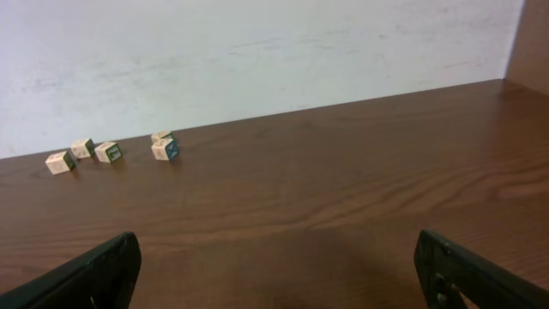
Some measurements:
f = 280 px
Input: please estimate depth for pixel (x=357, y=156)
Output: around 43.6 cm
Input: please estimate depth for pixel (x=238, y=214)
Output: around 36.1 cm
Input: please estimate depth for pixel (x=111, y=30)
Output: around 51.2 cm
Input: please estimate depth for pixel (x=129, y=115)
Output: around 59.9 cm
Input: please estimate depth for pixel (x=330, y=168)
Output: around 41.8 cm
Input: please estimate depth for pixel (x=74, y=178)
Output: around 49.7 cm
Input: Find the depth of pixel (x=76, y=293).
Output: around 6.4 cm
